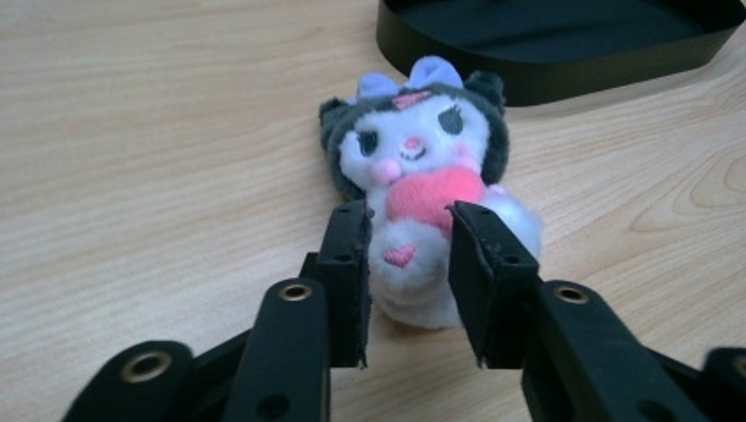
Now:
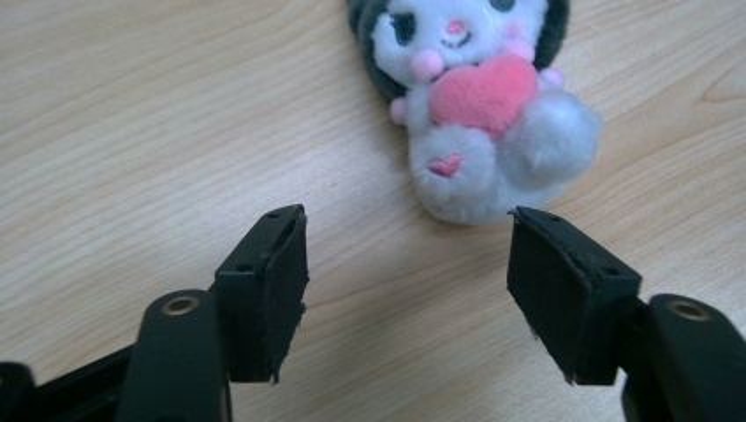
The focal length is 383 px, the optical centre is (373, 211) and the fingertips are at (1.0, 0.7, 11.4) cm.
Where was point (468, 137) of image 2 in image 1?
[422, 230]
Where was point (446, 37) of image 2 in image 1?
[404, 151]
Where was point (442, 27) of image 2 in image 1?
[401, 142]
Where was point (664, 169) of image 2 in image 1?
[609, 287]
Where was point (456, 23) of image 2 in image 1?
[413, 140]
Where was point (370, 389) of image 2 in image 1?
out of view
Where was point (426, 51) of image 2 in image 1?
[386, 160]
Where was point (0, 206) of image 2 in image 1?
out of view
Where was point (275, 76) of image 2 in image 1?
[246, 180]
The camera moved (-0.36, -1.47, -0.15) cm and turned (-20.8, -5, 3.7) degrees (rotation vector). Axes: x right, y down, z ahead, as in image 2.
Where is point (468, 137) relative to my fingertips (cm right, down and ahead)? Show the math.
Same point in image 1: (422, 230)
Lens distortion: small
Corrected for the turn = (422, 230) rotated by (20.8, 5, -3.7) degrees = (457, 81)
Shift in y = 81 - 137 = -56 px
Pixels from centre = 81 - 211 = -130 px
Depth = (focal length * move down - pixels from centre * move ahead) / shift = (383 * (-1.47) - (-130) * (-0.15)) / (-56) = (-563.01 - 19.5) / (-56) = -582.51 / (-56) = 10.4 cm
Right of the camera = (x - centre x) * depth / focal length = (468 - 373) * 10.4 / 383 = 2.6 cm
Down from the camera = (y - centre y) * depth / focal length = (137 - 211) * 10.4 / 383 = -2.0 cm
Offset = (right, down, depth) - fingertips = (2.6, -2.0, 10.4) - (1.0, 0.7, 11.4) = (1.6, -2.7, -1.0) cm
Between the fingers? no
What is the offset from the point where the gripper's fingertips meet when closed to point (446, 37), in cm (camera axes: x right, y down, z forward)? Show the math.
Same point in image 1: (404, 151)
Lens distortion: small
Corrected for the turn = (404, 151) rotated by (20.8, 5, -3.7) degrees = (436, -13)
Shift in y = -13 - 37 = -50 px
Pixels from centre = -13 - 211 = -224 px
Depth = (focal length * move down - pixels from centre * move ahead) / shift = (383 * (-1.47) - (-224) * (-0.15)) / (-50) = (-563.01 - 33.6) / (-50) = -596.61 / (-50) = 11.9 cm
Right of the camera = (x - centre x) * depth / focal length = (446 - 373) * 11.9 / 383 = 2.3 cm
Down from the camera = (y - centre y) * depth / focal length = (37 - 211) * 11.9 / 383 = -5.4 cm
Offset = (right, down, depth) - fingertips = (2.3, -5.4, 11.9) - (1.0, 0.7, 11.4) = (1.3, -6.1, 0.5) cm
Between the fingers? no
